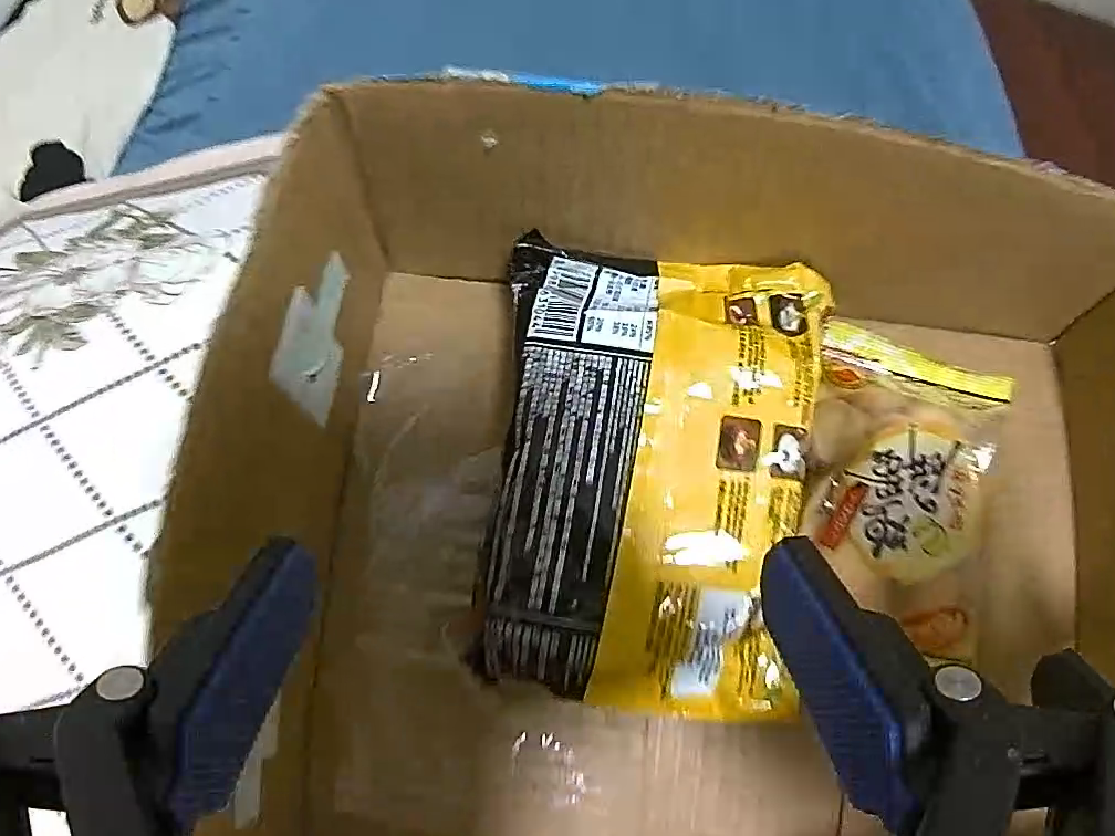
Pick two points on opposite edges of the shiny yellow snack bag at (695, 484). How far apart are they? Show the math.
Physical size ≈ 9.2 cm
Edge pixels: (504, 464), (800, 495)
Size in pixels = √((800 - 504)² + (495 - 464)²) = 298 px
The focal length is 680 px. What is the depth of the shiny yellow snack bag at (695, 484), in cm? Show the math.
Distance from the camera = focal length × physical size / size in pixels = 680 × 9.2 / 298 = 21.0 cm
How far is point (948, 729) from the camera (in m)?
0.062
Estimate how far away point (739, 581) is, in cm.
18.7
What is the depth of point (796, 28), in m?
0.763
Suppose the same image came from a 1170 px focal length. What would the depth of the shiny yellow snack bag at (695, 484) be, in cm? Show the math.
Distance from the camera = focal length × physical size / size in pixels = 1170 × 9.2 / 298 = 36.1 cm
